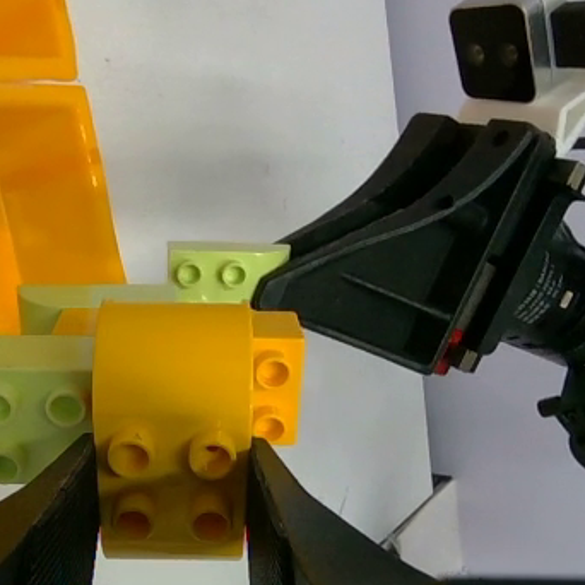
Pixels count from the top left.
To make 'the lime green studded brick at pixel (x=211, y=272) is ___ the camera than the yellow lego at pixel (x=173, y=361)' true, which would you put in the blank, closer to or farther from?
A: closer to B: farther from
B
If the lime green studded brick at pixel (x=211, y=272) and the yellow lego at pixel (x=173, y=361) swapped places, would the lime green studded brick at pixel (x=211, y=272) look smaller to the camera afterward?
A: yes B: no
B
